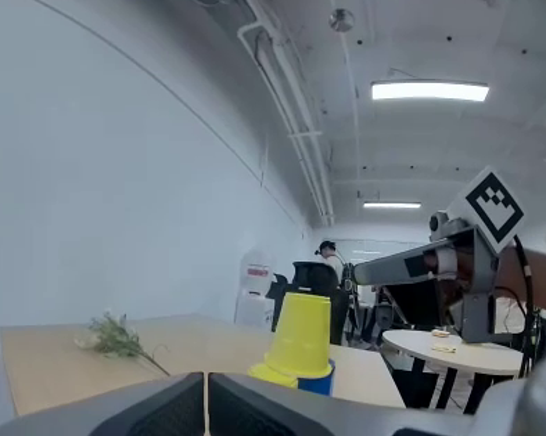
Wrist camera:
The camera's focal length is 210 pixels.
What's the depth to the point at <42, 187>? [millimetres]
489
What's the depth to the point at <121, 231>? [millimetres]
816
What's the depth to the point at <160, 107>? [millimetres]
1125
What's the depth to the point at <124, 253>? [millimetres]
813
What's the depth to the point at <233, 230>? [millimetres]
1869
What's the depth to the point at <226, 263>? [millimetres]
1725
